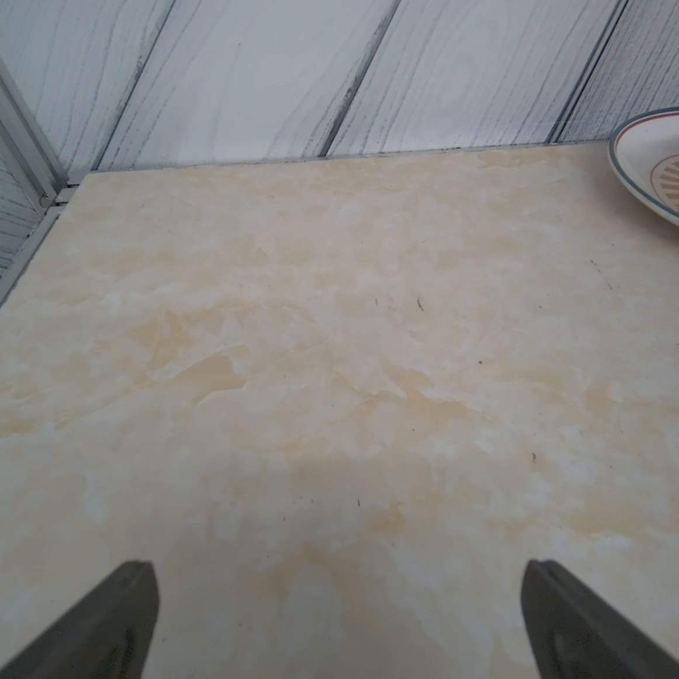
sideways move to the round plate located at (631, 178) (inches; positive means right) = 9.1
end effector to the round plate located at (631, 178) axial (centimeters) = 25.1
